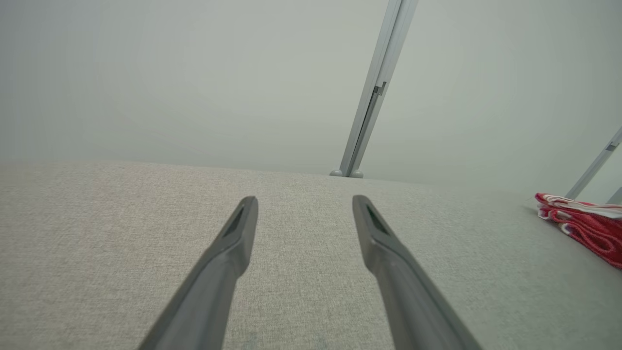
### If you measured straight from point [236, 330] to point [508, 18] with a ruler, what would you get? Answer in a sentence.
Point [236, 330] and point [508, 18] sit about 837 mm from each other.

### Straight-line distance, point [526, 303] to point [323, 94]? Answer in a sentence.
Measured point to point, point [526, 303] and point [323, 94] are 514 mm apart.

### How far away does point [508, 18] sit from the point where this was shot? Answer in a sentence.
The camera depth at point [508, 18] is 572 mm.

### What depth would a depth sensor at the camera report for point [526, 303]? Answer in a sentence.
Point [526, 303] has a depth from the camera of 222 mm.

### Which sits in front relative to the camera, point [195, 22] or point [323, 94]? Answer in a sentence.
Depth-wise, of point [195, 22] and point [323, 94], the nearer is point [195, 22].

